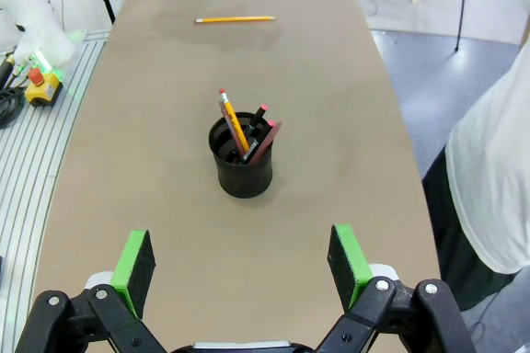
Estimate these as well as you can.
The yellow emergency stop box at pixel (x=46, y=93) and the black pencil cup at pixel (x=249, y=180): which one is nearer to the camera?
The black pencil cup

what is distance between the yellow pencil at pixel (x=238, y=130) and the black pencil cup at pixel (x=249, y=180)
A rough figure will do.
~0.07 metres

